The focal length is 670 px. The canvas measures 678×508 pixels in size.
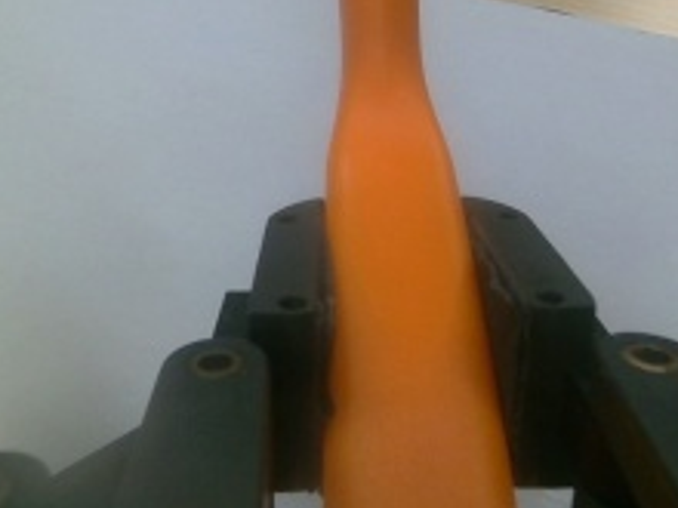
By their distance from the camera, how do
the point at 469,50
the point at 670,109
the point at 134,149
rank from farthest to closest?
the point at 469,50 > the point at 670,109 > the point at 134,149

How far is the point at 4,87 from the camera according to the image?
0.284 m

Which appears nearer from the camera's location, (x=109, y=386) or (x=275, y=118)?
(x=109, y=386)

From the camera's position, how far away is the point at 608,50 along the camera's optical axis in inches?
12.11

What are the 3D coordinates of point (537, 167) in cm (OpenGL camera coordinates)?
(7.5, 3.3, -25.1)

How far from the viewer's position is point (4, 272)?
0.212 metres

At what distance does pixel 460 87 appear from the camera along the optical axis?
11.25 inches

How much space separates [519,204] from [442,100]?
0.067m

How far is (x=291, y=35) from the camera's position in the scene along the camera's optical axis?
315mm

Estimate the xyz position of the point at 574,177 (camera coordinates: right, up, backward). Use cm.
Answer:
(8.7, 2.9, -24.8)

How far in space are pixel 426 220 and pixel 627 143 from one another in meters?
0.196

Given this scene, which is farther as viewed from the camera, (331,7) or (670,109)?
(331,7)

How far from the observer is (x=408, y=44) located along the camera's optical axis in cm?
13.5

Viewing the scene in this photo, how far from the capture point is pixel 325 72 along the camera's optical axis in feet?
0.963

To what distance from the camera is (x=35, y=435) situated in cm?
17.5

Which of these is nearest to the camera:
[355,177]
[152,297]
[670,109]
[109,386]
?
[355,177]

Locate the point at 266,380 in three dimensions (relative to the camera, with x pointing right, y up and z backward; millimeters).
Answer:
(-8, -13, -70)

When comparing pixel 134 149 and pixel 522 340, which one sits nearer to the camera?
pixel 522 340

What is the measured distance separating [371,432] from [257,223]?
0.157 metres

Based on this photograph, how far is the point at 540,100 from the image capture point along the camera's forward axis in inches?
11.05

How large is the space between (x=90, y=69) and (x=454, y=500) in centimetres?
27.5

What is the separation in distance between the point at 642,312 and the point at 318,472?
0.512 feet

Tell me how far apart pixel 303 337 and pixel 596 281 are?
0.160 meters
